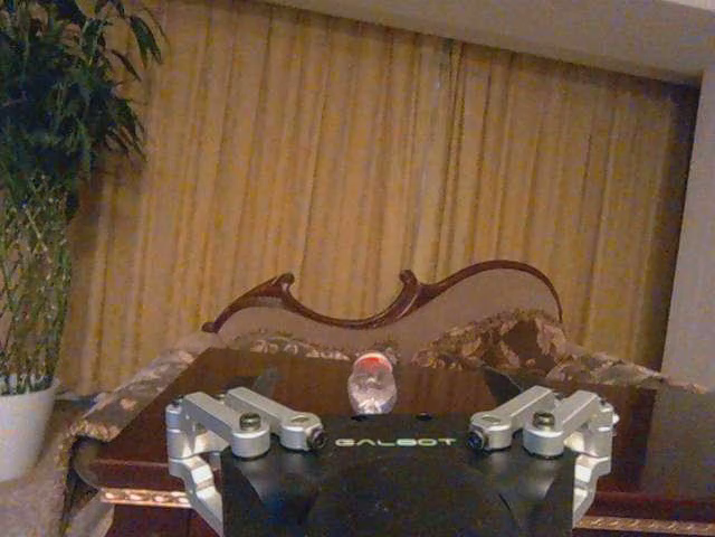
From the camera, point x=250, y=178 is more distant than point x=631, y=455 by 1.91 m.
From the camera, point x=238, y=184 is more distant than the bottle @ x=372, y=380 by 1.87 m.
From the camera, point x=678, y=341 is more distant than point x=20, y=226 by 0.67 m.
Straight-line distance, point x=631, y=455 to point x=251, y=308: 1.63 m.
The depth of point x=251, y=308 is 1.96 m.
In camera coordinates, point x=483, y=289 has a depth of 2.08 m.
